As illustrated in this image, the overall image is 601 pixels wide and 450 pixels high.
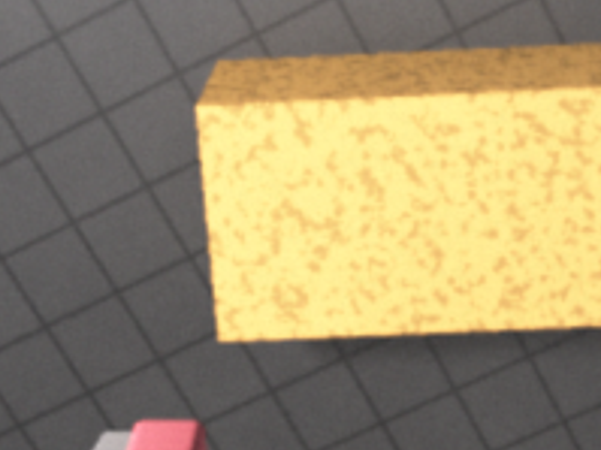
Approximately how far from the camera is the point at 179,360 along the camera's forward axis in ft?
1.657

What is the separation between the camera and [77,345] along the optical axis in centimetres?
50.5

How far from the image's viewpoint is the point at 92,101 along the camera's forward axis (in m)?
0.470

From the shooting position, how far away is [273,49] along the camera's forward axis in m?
0.459

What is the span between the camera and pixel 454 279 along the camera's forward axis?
427mm

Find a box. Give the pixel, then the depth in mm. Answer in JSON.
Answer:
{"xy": [418, 191], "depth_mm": 417}

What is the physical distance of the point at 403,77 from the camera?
1.402 ft
